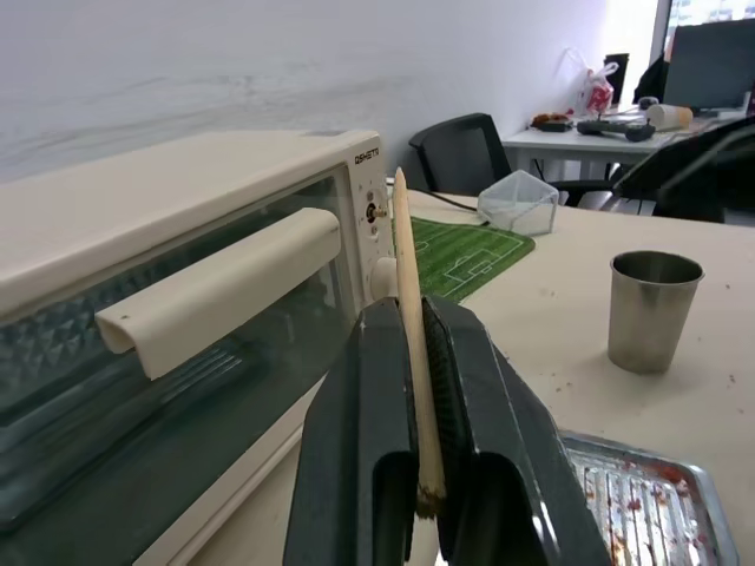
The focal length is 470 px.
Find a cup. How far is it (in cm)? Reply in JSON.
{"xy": [655, 309], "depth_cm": 33.3}
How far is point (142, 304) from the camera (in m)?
0.169
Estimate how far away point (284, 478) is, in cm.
31.2
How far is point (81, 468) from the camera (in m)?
0.215
